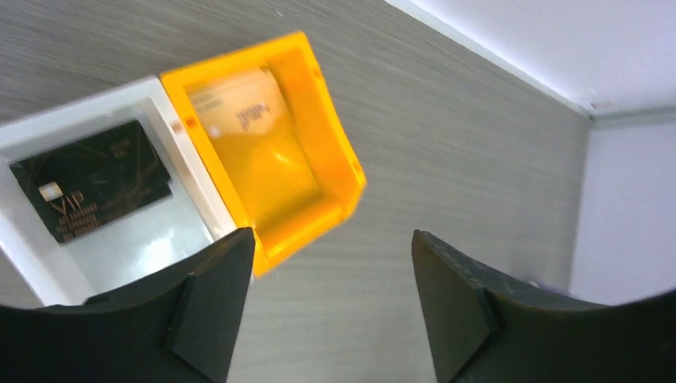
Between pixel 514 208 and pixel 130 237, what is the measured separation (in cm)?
55.8

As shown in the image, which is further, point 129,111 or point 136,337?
point 129,111

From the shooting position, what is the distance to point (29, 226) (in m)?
0.222

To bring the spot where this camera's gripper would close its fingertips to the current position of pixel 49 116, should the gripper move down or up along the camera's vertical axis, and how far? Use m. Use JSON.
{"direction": "up", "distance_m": 0.063}

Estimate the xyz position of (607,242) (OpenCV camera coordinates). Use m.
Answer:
(0.540, 0.100, 0.684)

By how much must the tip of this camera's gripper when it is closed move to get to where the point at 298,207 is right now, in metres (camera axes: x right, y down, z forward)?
(-0.039, -0.002, 0.218)

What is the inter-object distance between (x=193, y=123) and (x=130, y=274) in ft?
0.487

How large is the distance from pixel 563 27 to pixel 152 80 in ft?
1.659

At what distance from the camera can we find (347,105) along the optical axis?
398 mm

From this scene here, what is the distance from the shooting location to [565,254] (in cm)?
68.2

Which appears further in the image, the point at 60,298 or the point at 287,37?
the point at 287,37

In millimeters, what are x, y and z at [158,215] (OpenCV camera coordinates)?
(-156, 20, 298)

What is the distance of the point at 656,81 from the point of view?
1.816ft

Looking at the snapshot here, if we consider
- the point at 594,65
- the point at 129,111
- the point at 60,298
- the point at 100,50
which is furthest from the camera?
the point at 594,65

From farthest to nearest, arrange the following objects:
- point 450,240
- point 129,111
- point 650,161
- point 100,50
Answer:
point 650,161
point 450,240
point 100,50
point 129,111

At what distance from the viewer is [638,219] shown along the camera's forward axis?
64.9 centimetres

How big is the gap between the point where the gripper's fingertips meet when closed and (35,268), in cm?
18.8

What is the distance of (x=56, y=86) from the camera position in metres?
0.261

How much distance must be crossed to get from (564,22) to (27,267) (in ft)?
1.970

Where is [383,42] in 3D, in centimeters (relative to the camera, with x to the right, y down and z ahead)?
(5.6, -18.4, 42.1)

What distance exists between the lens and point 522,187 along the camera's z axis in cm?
59.2

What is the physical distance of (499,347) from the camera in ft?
0.230

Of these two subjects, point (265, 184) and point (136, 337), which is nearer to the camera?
point (136, 337)

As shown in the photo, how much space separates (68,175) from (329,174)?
21.4 centimetres

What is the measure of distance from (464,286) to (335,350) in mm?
356

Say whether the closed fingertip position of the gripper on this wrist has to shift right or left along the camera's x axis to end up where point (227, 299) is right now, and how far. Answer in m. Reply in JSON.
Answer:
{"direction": "left", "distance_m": 0.033}

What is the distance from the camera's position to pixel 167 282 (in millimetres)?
86
